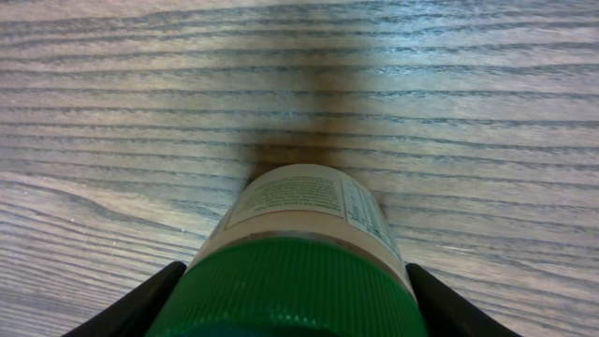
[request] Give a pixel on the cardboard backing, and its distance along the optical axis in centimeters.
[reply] Cardboard backing not visible.
[request] How far away does the spot at pixel column 157, row 220 sit from the point where this was shot in centimeters?
[reply] 14.4 centimetres.
[request] Give the pixel coordinates of the green ribbed cap.
[reply] column 295, row 286
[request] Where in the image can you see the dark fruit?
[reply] No dark fruit in this image.
[request] What's the distance to the spot at pixel column 198, row 168 from the camera position in centimeters?
[reply] 13.4 centimetres.
